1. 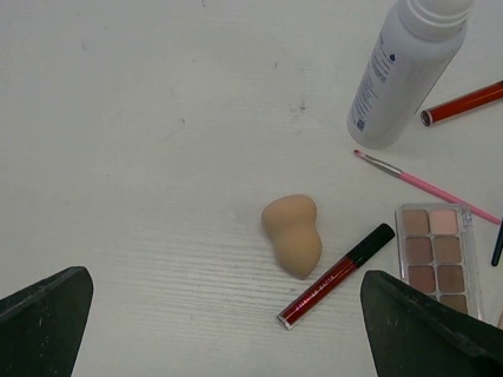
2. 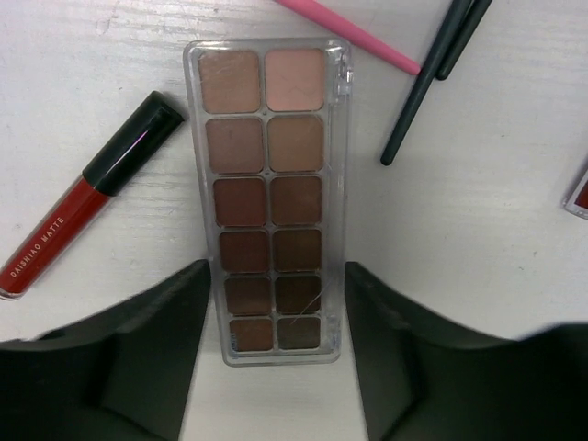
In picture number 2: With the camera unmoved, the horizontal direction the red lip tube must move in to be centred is right.
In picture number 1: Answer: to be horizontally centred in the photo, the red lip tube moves left.
